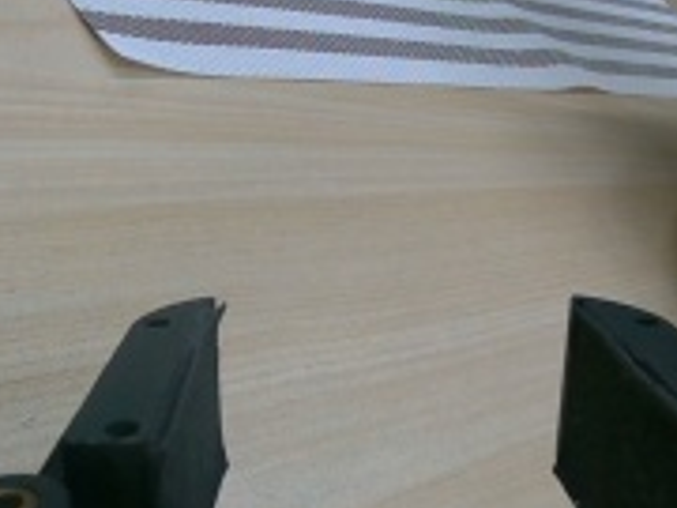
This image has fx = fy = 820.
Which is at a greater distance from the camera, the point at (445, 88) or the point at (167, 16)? the point at (445, 88)
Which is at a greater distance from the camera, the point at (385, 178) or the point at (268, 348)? the point at (385, 178)
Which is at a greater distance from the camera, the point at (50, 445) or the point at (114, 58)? the point at (114, 58)
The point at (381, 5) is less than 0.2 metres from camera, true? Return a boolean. false
